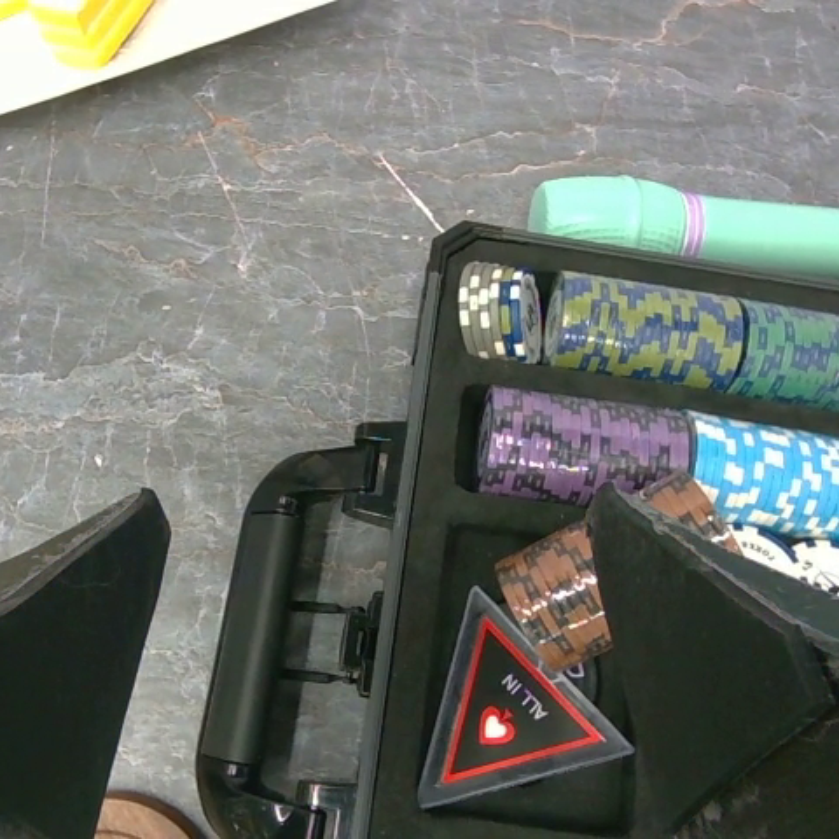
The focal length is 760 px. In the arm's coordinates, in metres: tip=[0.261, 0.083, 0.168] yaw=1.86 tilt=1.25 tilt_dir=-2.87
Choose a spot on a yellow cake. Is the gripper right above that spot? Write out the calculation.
Yellow cake: at (97, 34)
Spot straight below the gripper: (362, 600)
Offset right in the image ≈ -0.128 m
Offset up in the image ≈ 0.263 m
Image right, in the arm's axes = (cos(yaw), sin(yaw)) = (cos(1.86), sin(1.86)) = (-0.285, 0.958)
Image up, in the arm's axes = (-sin(yaw), cos(yaw)) = (-0.958, -0.285)
Move = offset right * image right + offset up * image up = -0.128 * (-0.285, 0.958) + 0.263 * (-0.958, -0.285) = (-0.215, -0.198) m
Target = tip + move = (0.261, 0.083) + (-0.215, -0.198) = (0.046, -0.115) m
Length of the move = sqrt((-0.215)^2 + (-0.198)^2) = 0.292 m
Lined up (within 0.02 m)? 0.292 >= 0.02, so no
